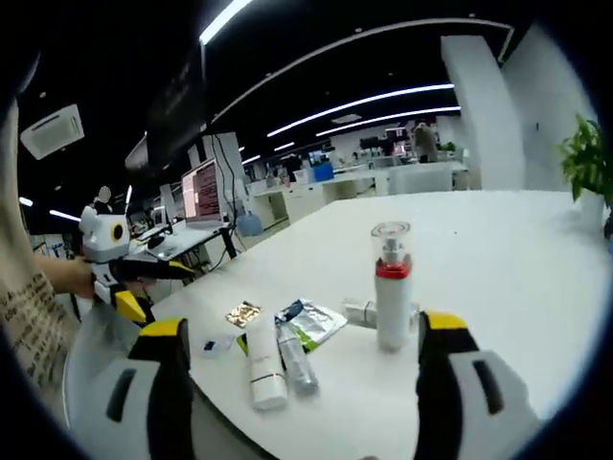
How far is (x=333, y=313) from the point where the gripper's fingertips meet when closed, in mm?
216

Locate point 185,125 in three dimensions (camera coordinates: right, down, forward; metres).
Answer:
(-0.373, -0.326, 0.492)

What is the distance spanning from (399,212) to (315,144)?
17.653ft

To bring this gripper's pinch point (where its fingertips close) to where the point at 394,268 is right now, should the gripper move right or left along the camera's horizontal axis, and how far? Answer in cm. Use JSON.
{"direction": "right", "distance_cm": 7.9}

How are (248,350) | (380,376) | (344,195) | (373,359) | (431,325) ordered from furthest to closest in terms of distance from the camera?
(344,195)
(248,350)
(373,359)
(380,376)
(431,325)

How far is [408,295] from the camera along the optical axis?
7.34 inches

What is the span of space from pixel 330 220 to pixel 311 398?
0.742m

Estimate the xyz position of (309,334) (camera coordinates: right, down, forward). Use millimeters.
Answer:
(10, 166, 281)

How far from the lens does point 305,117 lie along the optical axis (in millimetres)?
4660

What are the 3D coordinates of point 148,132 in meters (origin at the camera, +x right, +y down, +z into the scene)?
(-0.753, -0.465, 0.676)

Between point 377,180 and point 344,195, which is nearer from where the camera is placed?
point 377,180

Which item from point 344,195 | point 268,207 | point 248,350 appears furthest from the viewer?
point 268,207

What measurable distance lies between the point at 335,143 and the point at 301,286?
590.5cm

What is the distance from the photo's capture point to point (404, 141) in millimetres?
4054

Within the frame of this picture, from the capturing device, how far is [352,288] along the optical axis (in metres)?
0.377

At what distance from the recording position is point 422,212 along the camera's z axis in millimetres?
674

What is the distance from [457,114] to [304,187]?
4.797m

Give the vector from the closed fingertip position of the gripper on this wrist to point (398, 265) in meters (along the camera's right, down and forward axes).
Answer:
(0.083, -0.018, 0.053)

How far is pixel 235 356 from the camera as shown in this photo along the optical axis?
261mm

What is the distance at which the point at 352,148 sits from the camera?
5.436 m

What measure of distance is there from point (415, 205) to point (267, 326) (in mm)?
765

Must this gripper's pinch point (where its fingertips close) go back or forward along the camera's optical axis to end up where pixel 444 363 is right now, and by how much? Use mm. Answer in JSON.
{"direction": "back", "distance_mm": 78}

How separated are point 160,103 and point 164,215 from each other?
0.996 m

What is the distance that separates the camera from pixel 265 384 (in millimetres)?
178

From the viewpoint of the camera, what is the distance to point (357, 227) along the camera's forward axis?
0.703 metres

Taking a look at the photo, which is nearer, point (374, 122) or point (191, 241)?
point (191, 241)
